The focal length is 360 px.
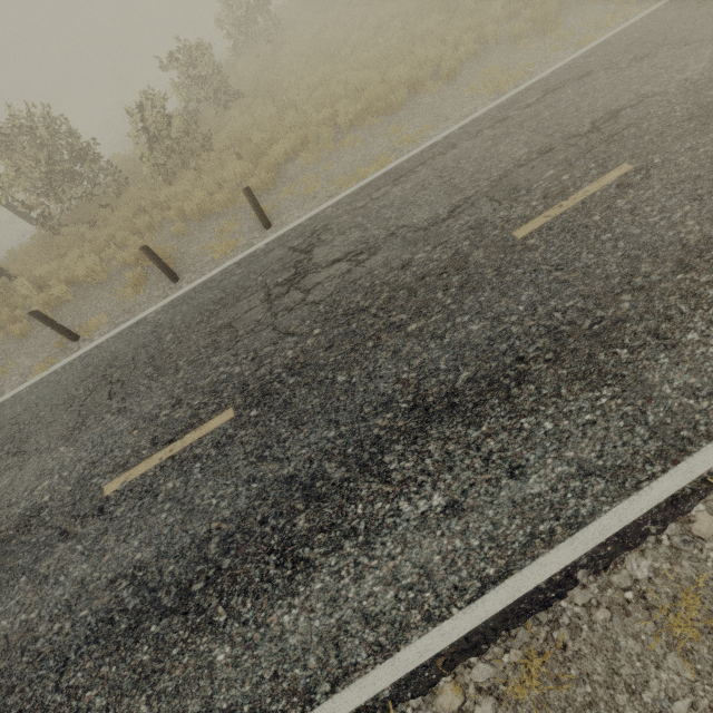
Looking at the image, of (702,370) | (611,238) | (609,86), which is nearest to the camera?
(702,370)

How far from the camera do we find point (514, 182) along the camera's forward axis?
20.7ft

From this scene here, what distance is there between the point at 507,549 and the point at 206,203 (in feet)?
31.8

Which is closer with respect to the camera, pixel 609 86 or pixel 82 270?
pixel 609 86

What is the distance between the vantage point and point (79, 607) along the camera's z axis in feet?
14.8

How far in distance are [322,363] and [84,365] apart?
17.3 feet

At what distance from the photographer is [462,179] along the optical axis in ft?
22.2

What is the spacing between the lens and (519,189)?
20.2 ft

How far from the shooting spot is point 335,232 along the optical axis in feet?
23.2

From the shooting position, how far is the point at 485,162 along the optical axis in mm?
6867

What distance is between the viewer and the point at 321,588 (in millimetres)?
3914

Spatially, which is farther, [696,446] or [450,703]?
[696,446]

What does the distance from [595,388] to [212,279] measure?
703cm

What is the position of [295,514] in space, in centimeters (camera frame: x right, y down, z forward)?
(-75, 194, 438)

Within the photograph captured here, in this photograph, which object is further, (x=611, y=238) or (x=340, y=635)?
(x=611, y=238)

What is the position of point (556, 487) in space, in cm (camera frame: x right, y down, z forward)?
(214, 140, 381)

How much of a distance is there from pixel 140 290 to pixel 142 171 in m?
5.76

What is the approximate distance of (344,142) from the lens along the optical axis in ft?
30.1

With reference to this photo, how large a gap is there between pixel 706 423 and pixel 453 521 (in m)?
2.84

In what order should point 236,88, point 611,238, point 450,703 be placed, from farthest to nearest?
1. point 236,88
2. point 611,238
3. point 450,703

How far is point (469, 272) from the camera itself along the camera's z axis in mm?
5523

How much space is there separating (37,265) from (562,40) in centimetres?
1476

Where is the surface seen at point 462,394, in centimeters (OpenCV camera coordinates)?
(136, 49, 456)
